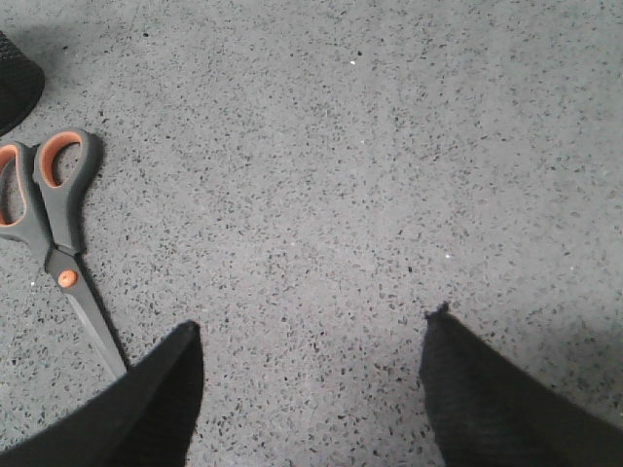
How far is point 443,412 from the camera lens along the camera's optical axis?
10.2 cm

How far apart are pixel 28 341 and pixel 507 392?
0.27 metres

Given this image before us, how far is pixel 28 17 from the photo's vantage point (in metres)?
0.42

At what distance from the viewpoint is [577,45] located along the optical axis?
0.28m

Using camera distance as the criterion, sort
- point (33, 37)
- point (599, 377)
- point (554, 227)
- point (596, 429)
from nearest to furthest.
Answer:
point (596, 429) < point (599, 377) < point (554, 227) < point (33, 37)

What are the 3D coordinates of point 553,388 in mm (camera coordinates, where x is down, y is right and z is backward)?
(69, 100, -201)

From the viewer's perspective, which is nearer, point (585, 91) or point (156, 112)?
point (585, 91)

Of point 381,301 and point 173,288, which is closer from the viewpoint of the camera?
point 381,301

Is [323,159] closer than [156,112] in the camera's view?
Yes

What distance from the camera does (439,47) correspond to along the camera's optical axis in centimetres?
30.3

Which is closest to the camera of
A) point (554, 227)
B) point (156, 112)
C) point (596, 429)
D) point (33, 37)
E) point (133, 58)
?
point (596, 429)

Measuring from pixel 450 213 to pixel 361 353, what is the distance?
0.09 meters

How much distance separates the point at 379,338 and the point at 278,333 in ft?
0.16

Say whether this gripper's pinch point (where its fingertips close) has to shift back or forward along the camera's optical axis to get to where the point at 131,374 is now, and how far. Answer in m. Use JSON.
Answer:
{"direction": "back", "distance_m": 0.029}

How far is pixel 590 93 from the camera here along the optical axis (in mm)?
264

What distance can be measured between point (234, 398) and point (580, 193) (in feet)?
0.64

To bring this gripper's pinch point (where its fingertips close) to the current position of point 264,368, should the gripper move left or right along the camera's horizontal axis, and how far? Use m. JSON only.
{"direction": "left", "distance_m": 0.025}

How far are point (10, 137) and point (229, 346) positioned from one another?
244mm

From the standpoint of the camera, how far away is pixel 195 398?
0.10m

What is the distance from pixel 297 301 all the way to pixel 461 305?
0.08 m

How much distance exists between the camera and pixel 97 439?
2.70 inches

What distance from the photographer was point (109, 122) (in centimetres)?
33.5

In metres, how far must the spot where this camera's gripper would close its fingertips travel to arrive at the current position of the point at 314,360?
0.12

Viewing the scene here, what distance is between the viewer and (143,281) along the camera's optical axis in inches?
10.53

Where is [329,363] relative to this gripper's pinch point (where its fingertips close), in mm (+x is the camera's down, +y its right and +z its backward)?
(34, 6, -108)

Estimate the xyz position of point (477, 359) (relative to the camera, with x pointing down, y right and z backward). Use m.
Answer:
(0.025, 0.030, -0.089)

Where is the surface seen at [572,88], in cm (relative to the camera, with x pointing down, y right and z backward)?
(-7.5, 14.3, -26.8)
